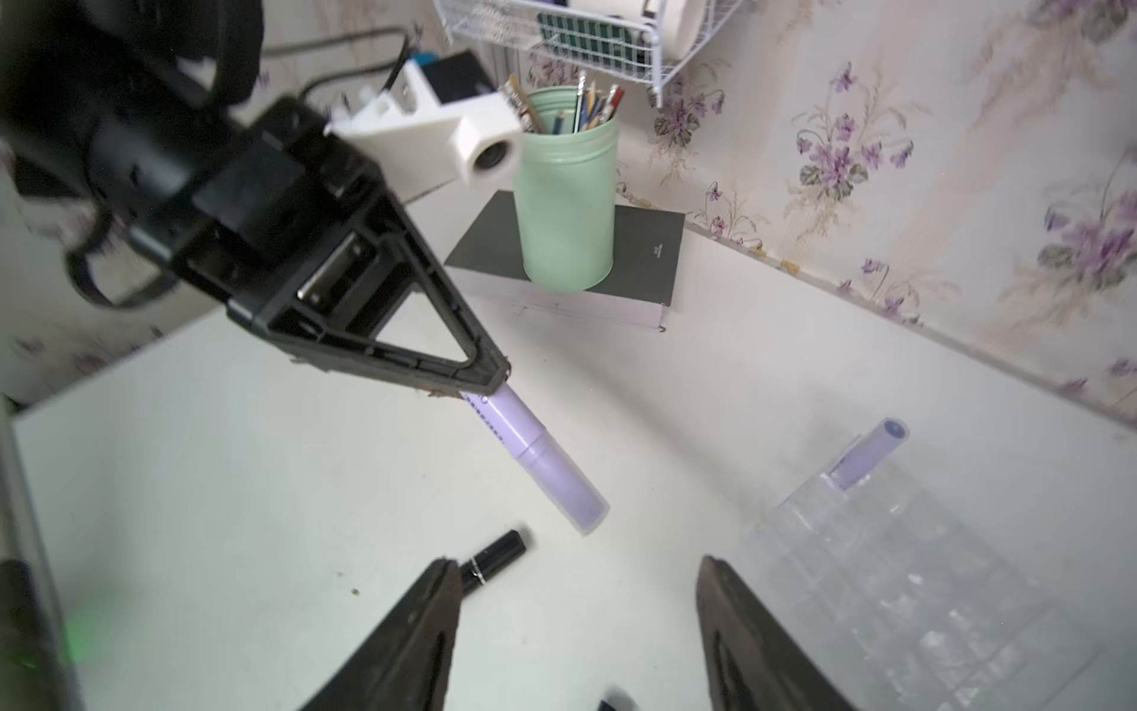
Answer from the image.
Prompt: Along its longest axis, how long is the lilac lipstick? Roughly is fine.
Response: 6 cm.

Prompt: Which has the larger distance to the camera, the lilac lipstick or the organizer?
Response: The organizer.

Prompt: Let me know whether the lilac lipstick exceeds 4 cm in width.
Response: No.

